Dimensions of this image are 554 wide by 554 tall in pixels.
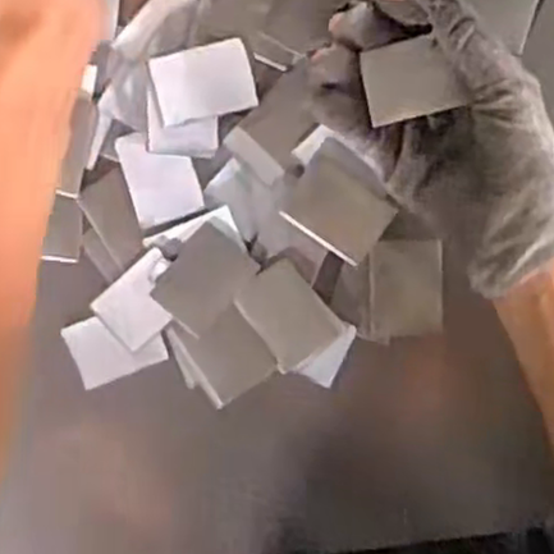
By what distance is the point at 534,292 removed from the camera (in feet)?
1.257

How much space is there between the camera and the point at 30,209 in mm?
341

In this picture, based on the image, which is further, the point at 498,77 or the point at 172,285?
the point at 172,285

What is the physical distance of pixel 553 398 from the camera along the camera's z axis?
1.306ft

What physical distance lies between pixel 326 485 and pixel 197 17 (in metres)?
0.249

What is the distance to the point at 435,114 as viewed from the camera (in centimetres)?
41.0

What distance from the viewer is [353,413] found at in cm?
47.6

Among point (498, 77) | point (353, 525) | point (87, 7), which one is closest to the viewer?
point (87, 7)

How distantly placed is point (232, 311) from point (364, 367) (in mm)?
81

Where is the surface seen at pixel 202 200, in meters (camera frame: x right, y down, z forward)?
(-0.037, -0.039, 0.446)

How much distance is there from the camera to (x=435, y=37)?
15.17 inches

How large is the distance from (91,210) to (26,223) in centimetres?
11.2

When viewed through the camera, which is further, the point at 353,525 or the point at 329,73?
the point at 353,525

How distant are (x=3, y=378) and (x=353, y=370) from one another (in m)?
0.201

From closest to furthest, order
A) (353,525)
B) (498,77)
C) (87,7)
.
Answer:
(87,7) < (498,77) < (353,525)

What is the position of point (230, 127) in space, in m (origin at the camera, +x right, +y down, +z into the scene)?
(-0.023, -0.075, 0.442)

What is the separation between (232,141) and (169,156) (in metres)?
0.032

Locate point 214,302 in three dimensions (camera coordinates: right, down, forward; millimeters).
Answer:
(-32, 13, 449)

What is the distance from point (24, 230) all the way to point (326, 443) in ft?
0.689

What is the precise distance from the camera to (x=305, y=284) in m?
0.445

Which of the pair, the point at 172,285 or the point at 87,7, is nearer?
the point at 87,7

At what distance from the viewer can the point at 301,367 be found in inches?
17.71

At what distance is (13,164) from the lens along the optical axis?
333 mm
